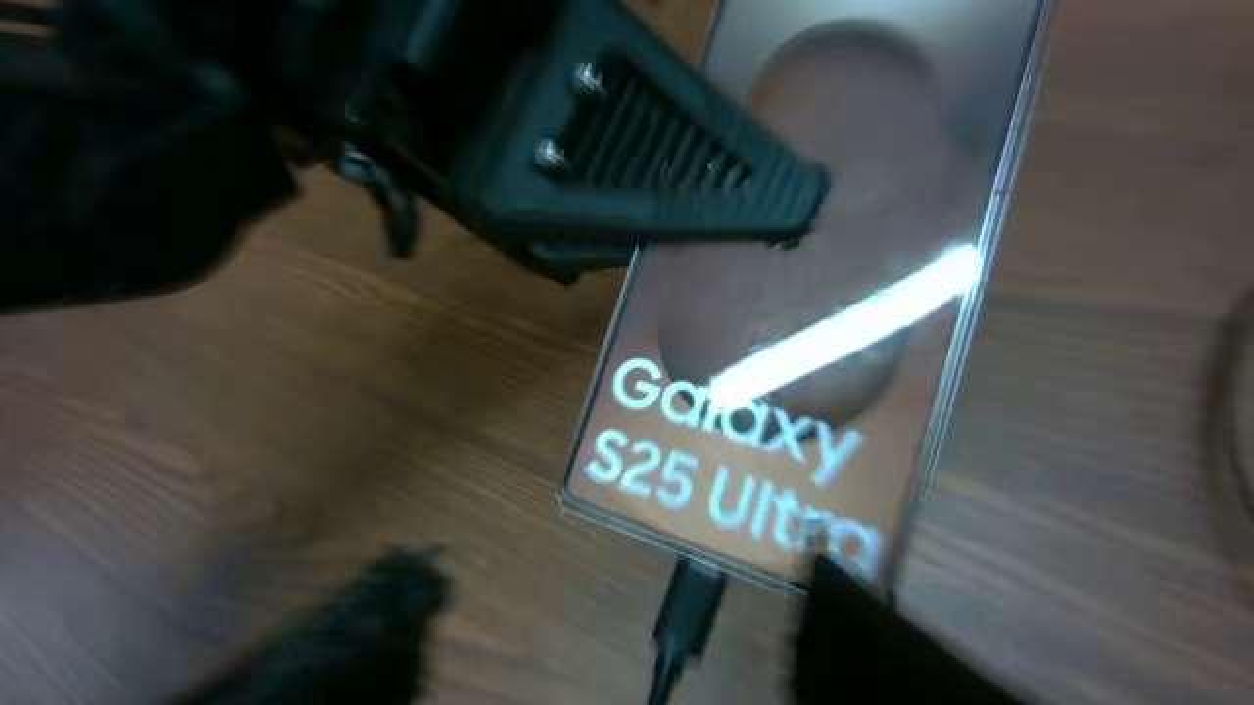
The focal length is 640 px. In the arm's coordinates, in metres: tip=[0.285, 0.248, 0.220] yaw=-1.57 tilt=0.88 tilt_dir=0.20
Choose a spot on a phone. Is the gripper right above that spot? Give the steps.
Phone: at (765, 423)
Where the gripper would land: (676, 601)
Error right in the image ≈ 0.023 m
Error up in the image ≈ 0.036 m
Image right, in the arm's axes = (cos(yaw), sin(yaw)) = (cos(-1.57), sin(-1.57)) = (0.001, -1.000)
Image up, in the arm's axes = (-sin(yaw), cos(yaw)) = (1.000, 0.001)
Move = error right · image right + error up · image up = 0.023 · (0.001, -1.000) + 0.036 · (1.000, 0.001) = (0.036, -0.023) m
Target = tip + move = (0.285, 0.248) + (0.036, -0.023) = (0.321, 0.225) m
Length of the move = √(0.036² + (-0.023)²) = 0.043 m
Lined up (within 0.02 m)? 0.043 ≥ 0.02, so no
